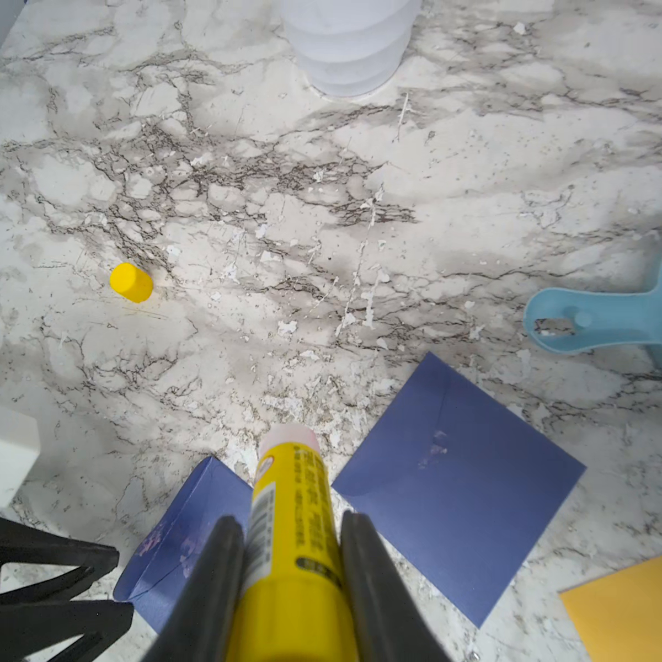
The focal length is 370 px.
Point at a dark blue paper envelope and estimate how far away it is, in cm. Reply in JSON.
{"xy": [458, 479], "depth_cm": 23.9}
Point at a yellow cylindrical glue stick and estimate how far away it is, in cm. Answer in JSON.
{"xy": [293, 624], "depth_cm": 6.0}
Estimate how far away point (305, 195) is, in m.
0.321
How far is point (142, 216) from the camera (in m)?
0.355
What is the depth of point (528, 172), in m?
0.282
